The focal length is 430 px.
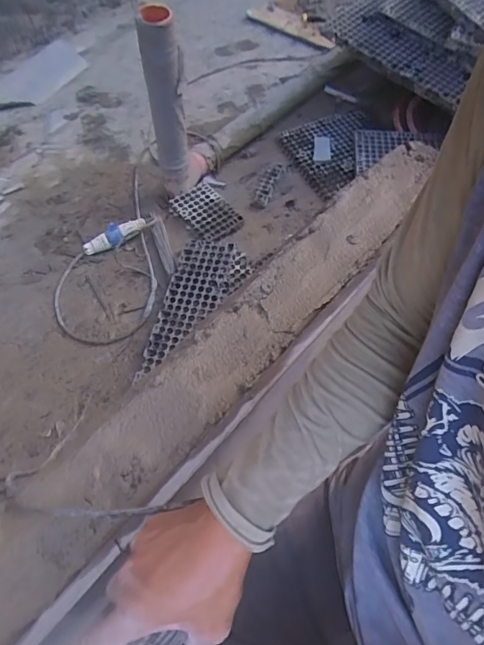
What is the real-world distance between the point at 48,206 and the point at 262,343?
123.9 centimetres

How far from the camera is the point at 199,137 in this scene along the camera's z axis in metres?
1.648

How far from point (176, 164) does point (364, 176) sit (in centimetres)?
81.4

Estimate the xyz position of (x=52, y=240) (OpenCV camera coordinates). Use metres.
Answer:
(-0.612, -0.266, 1.379)

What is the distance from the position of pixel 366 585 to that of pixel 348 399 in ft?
0.546

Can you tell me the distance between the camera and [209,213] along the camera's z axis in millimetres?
1384

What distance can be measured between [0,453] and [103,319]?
41.8cm

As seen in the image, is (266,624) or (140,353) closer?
(266,624)

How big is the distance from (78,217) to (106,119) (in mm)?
572

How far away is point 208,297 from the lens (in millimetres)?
1159

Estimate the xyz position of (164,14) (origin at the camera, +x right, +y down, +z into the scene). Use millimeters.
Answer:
(-178, -710, 984)

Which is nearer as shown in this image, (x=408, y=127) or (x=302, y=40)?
(x=408, y=127)

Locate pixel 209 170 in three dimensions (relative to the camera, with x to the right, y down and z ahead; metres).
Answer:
(-0.109, -0.518, 1.454)

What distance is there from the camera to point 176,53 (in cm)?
104.1

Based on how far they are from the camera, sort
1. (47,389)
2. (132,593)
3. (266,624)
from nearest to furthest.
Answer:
(132,593) < (266,624) < (47,389)

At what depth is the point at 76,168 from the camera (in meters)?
1.600

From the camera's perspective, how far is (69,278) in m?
1.282

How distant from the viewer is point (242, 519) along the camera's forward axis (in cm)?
31.3

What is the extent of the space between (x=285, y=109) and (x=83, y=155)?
781mm

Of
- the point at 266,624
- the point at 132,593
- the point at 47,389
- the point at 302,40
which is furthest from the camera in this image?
the point at 302,40

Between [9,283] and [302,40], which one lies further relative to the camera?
[302,40]

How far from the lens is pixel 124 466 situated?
1.480 feet

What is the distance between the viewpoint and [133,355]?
1148 millimetres
